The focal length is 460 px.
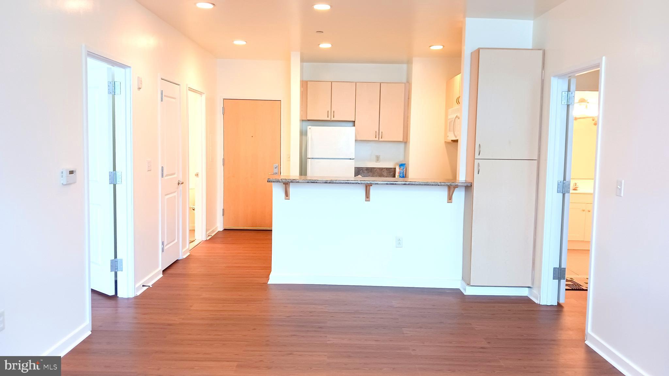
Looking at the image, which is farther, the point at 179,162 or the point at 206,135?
the point at 206,135

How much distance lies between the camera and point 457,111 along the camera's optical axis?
16.9 ft

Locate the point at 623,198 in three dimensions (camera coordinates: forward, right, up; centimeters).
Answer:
(277, 174, -6)

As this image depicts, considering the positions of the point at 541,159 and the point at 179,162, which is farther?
the point at 179,162

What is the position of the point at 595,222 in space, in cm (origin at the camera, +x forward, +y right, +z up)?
(304, 172, -22)

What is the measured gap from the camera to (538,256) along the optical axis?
3.91 m

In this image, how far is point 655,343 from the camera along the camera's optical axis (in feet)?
8.06

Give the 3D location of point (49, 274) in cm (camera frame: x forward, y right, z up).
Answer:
(259, -160, -48)

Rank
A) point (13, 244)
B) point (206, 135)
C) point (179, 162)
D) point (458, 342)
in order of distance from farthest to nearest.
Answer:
point (206, 135), point (179, 162), point (458, 342), point (13, 244)

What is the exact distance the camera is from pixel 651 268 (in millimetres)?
2523

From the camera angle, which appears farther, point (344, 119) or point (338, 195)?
point (344, 119)

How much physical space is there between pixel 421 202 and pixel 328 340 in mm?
1683

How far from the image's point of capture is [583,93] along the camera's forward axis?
5.73 m

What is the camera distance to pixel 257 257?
17.3 ft

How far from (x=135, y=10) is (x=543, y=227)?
379 cm

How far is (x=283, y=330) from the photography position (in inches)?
125

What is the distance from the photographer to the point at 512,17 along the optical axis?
3986mm

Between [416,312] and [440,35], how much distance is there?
9.27 ft

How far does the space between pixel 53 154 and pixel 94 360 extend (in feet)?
3.94

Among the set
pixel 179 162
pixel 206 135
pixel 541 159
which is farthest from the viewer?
pixel 206 135

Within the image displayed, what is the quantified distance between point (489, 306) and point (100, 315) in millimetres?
3001

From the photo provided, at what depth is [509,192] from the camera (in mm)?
3936

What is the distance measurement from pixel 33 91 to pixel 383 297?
9.49 feet
